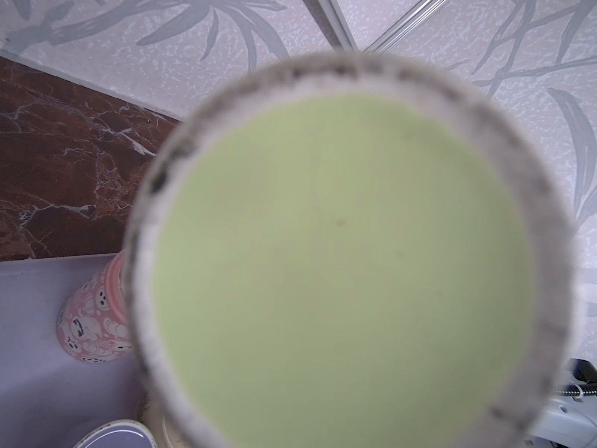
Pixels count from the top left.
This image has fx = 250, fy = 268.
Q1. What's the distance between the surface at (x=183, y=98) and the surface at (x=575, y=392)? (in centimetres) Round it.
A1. They're about 78 centimetres apart.

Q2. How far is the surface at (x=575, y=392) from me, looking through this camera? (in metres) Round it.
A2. About 0.29 metres.

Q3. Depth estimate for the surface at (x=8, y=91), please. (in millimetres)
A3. Around 321 millimetres.

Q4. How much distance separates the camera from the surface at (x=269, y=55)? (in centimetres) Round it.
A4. 59 centimetres.

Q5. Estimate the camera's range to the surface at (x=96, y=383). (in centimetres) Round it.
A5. Depth: 26 centimetres.

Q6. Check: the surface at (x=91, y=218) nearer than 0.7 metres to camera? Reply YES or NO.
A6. YES

